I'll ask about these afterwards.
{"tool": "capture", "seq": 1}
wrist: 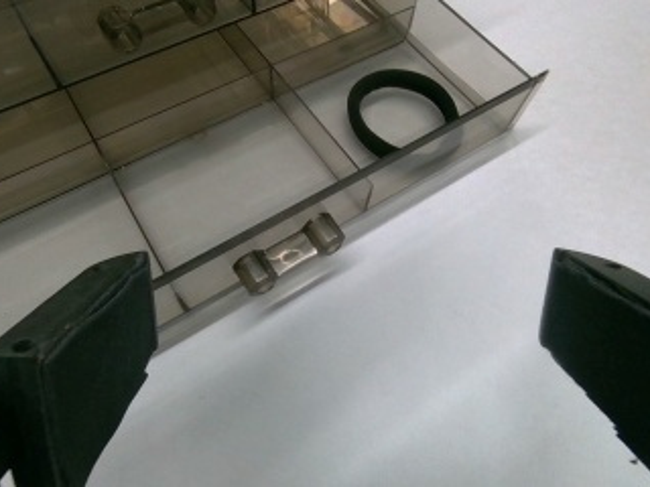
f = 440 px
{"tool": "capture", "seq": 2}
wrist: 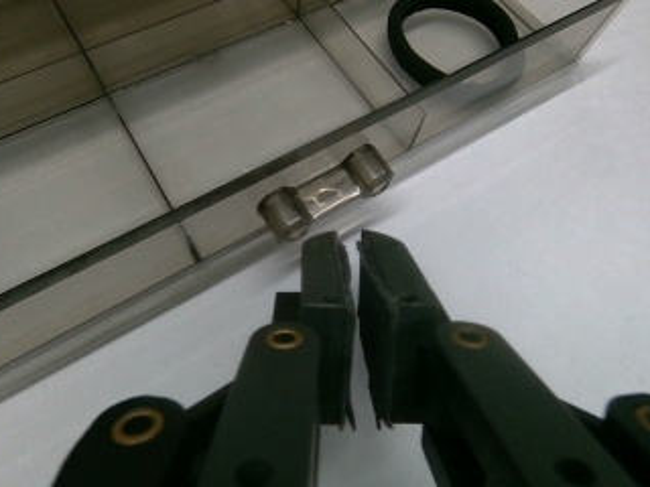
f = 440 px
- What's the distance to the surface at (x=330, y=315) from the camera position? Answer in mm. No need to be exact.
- around 74 mm
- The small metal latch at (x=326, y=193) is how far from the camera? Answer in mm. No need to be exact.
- around 112 mm
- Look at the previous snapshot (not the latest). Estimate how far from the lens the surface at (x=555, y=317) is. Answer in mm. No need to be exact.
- around 89 mm
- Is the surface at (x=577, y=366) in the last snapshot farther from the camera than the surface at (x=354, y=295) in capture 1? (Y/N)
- N
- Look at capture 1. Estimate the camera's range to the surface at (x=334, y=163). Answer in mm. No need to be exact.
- around 168 mm
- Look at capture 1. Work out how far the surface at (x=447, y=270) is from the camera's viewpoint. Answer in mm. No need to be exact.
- around 156 mm
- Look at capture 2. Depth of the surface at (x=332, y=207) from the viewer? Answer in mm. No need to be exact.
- around 113 mm
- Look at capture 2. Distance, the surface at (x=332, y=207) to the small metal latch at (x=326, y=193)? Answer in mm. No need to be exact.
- around 4 mm
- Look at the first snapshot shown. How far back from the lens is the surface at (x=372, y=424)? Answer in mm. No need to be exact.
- around 131 mm
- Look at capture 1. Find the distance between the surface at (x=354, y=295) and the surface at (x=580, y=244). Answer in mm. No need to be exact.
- around 86 mm
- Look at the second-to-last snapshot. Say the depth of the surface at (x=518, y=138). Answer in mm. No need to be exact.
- around 187 mm
